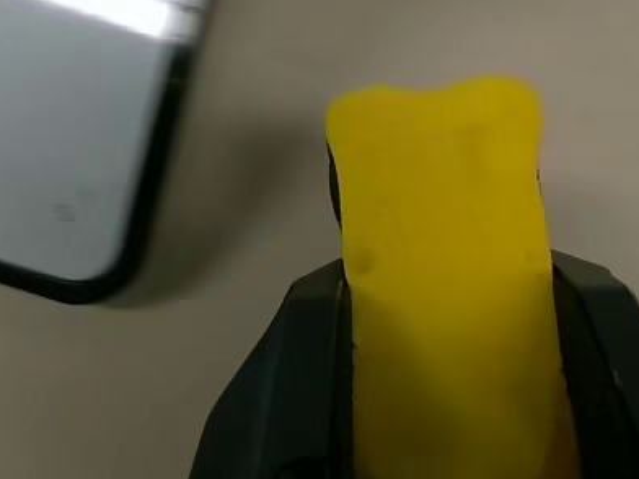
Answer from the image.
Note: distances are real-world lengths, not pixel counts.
Any idea how far the spot at pixel (401, 329) is from the spot at pixel (304, 439)? Tell me briefly. -> I get 24 mm.
Say whether the yellow eraser at (452, 303) is located less than 34 mm from the camera that shot this. (yes/no) -> No
What is the depth value of the spot at pixel (401, 329)? Tell me briefly. -> 82 mm from the camera.
